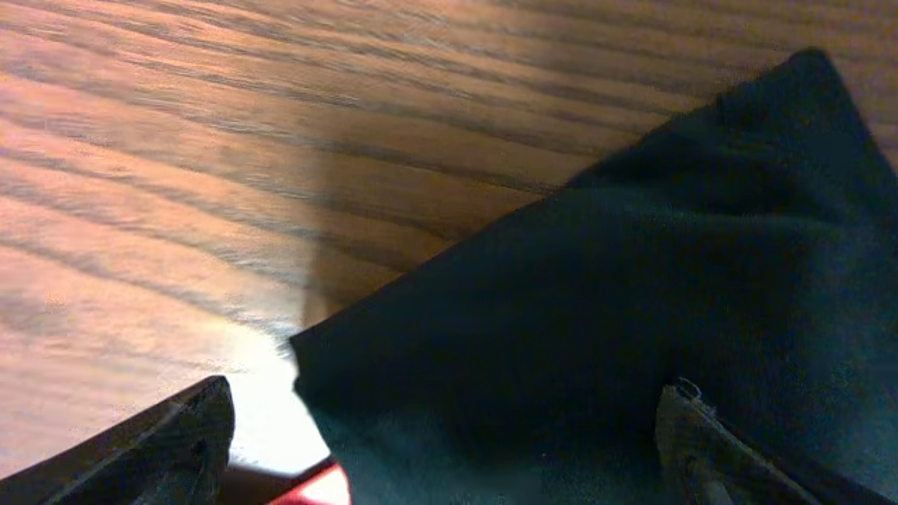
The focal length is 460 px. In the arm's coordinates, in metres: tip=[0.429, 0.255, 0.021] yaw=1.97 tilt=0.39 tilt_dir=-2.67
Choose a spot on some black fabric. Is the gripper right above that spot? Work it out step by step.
Black fabric: at (699, 267)
Going straight down, the gripper lands at: (448, 375)
Gap right in the image ≈ 0.066 m
Gap up in the image ≈ 0.030 m
Image right, in the arm's axes = (cos(yaw), sin(yaw)) = (cos(1.97), sin(1.97)) = (-0.389, 0.921)
Image up, in the arm's axes = (-sin(yaw), cos(yaw)) = (-0.921, -0.389)
Move = gap right * image right + gap up * image up = 0.066 * (-0.389, 0.921) + 0.030 * (-0.921, -0.389) = (-0.053, 0.049) m
New position = tip + move = (0.429, 0.255) + (-0.053, 0.049) = (0.376, 0.304) m
Distance to move = sqrt((-0.053)^2 + 0.049^2) = 0.072 m
Lined up (within 0.02 m)? 0.072 >= 0.02, so no
